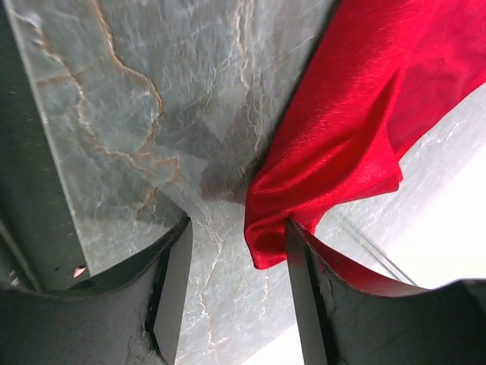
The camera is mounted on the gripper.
Prompt: What's the forward offset of the red cloth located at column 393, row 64 from the fingertips along the tool axis?
Response: Around 2.7 cm.

Prompt: Is the target, the red cloth, left or right of where the fingers are?
Response: Right.

